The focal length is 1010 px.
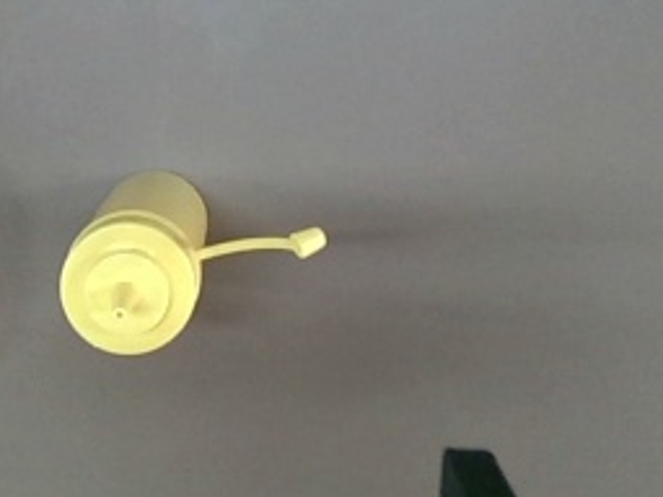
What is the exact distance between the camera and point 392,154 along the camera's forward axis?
605mm

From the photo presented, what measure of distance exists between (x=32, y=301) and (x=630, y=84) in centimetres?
38.4

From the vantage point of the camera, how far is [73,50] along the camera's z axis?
1.910 ft

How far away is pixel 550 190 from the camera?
0.616 metres

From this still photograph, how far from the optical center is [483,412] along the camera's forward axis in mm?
644

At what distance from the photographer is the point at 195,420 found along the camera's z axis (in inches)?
25.08

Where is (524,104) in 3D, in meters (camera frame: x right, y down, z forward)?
(0.113, -0.086, 0.604)

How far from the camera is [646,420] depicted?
0.651 meters

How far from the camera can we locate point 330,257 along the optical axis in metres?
0.617

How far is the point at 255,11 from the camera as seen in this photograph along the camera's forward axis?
1.913 feet

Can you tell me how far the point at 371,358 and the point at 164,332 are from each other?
0.209 meters

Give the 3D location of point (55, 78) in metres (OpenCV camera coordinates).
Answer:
(-0.167, -0.102, 0.586)

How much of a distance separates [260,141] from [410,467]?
222 millimetres

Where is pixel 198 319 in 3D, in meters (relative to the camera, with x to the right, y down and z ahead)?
(-0.083, 0.042, 0.622)

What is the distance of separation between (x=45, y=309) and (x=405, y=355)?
0.223 meters

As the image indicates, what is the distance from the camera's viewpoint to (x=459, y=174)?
0.610 m

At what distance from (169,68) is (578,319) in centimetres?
28.9

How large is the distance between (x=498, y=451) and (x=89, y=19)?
1.191 feet
